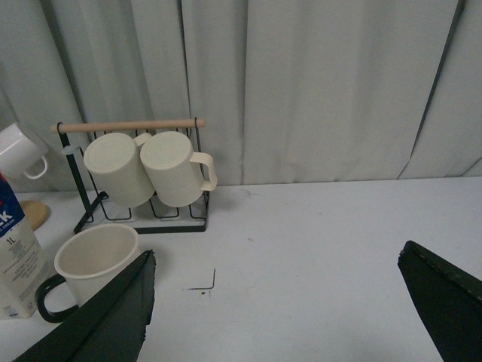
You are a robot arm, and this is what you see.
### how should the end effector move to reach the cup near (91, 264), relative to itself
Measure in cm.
Travel 21.0 centimetres left, 22.3 centimetres down and 21.6 centimetres forward.

